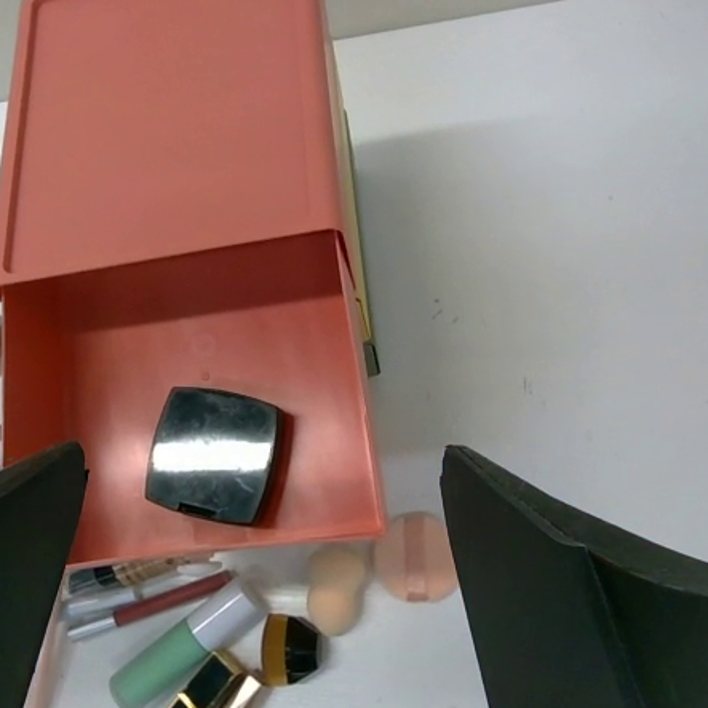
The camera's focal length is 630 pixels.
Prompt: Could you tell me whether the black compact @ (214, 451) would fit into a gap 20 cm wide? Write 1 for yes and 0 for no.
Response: 1

